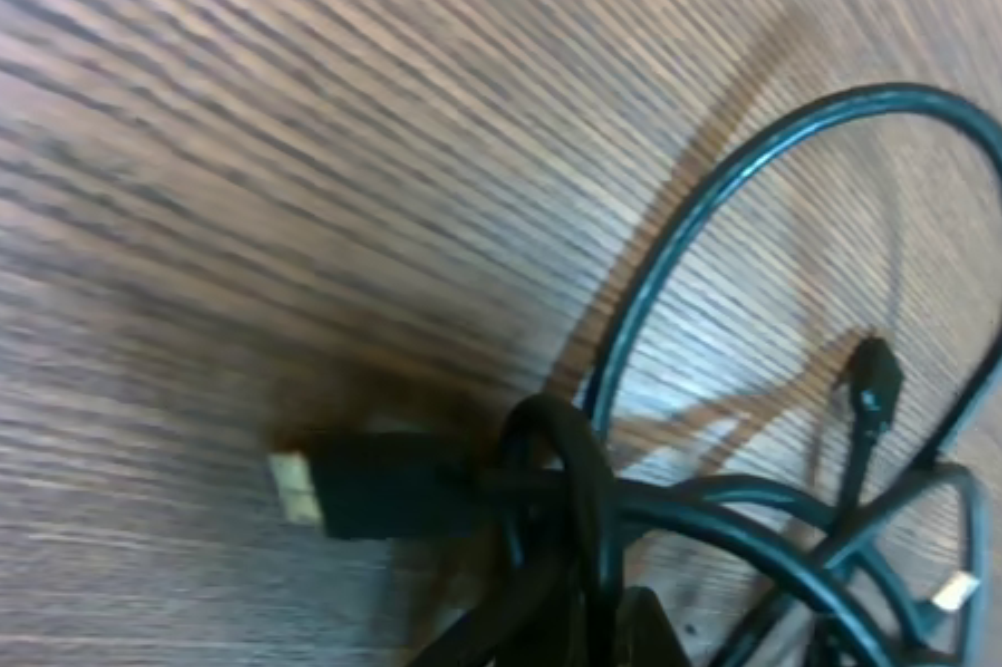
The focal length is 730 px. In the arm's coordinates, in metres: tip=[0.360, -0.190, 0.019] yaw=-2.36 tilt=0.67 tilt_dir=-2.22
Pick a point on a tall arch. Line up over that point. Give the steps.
Tall arch: pixel (866, 101)
Going straight down, the gripper lands at: (510, 550)
Offset right in the picture ≈ 0.092 m
Offset up in the picture ≈ 0.065 m
Picture right, in the arm's axes = (cos(yaw), sin(yaw)) = (cos(-2.36), sin(-2.36)) = (-0.710, -0.704)
Picture up, in the arm's axes = (-sin(yaw), cos(yaw)) = (0.704, -0.710)
Move = offset right * picture right + offset up * picture up = 0.092 * (-0.710, -0.704) + 0.065 * (0.704, -0.710) = (-0.020, -0.111) m
Goal = tip + move = (0.360, -0.190) + (-0.020, -0.111) = (0.340, -0.301) m
Length of the move = sqrt((-0.020)^2 + (-0.111)^2) = 0.113 m
Lined up before the move (within 0.02 m)? 0.113 >= 0.02, so no
